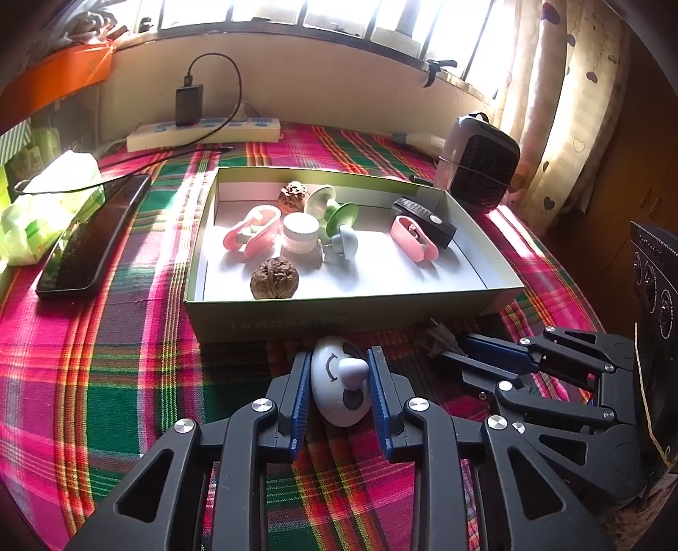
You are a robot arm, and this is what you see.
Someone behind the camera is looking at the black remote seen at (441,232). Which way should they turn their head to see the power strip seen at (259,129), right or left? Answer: left
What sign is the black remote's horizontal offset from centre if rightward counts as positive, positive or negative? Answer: positive
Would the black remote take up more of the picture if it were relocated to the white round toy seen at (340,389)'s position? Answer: yes
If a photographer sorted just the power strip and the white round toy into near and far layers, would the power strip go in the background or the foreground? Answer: the background
